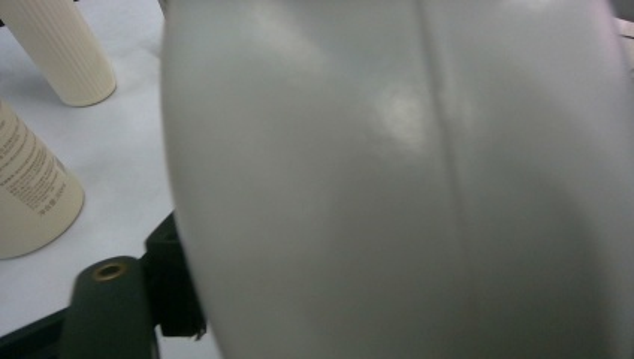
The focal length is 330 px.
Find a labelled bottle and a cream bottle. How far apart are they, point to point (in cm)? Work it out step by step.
Labelled bottle: pixel (29, 202), depth ≈ 21.2 cm
Cream bottle: pixel (63, 48), depth ≈ 29.1 cm
Gap in the image plane ≈ 13.9 cm
Depth gap = 29.1 − 21.2 = 7.9 cm
Distance = √(gap in the image plane² + depth gap²) = √(13.9² + 7.9²) = 16.0 cm
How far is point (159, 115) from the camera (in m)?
0.32
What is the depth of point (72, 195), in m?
0.24
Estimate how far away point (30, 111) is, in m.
0.33
